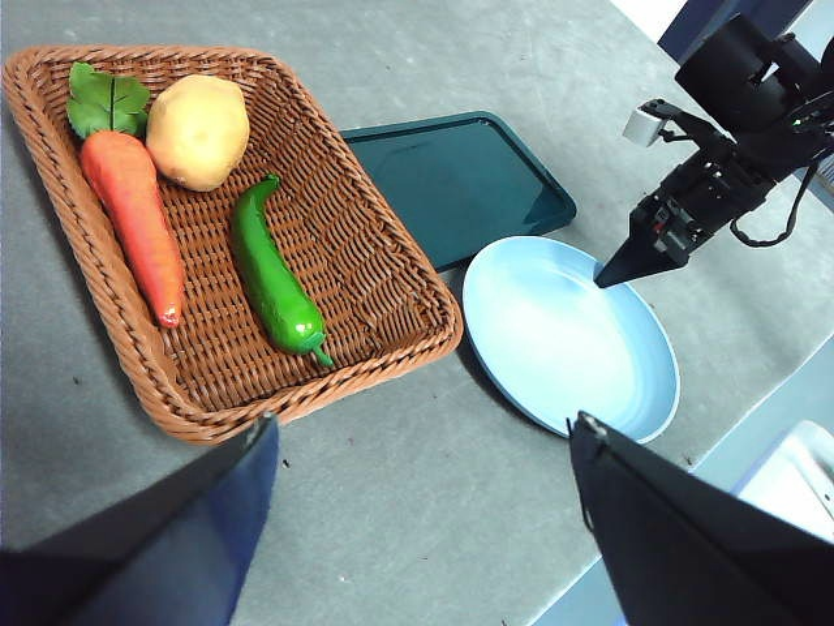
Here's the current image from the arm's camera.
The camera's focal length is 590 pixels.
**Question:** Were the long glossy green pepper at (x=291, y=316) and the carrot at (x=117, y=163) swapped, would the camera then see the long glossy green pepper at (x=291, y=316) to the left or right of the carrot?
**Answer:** Left

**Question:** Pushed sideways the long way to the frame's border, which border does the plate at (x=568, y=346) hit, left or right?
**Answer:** Left

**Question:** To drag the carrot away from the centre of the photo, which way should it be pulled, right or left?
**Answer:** Left

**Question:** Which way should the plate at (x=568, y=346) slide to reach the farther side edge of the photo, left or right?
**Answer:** Left

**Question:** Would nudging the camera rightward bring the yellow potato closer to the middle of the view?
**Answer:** No

